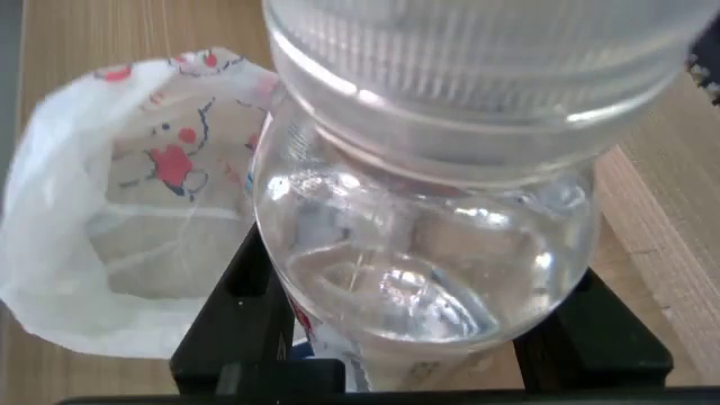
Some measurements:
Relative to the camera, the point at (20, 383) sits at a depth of 250 millimetres.
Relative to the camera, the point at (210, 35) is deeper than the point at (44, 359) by 148 millimetres.
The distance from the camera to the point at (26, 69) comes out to 309 millimetres.
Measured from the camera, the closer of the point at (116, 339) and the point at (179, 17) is the point at (116, 339).
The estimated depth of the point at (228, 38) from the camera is 413 millimetres.
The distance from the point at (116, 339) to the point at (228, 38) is 331 millimetres.
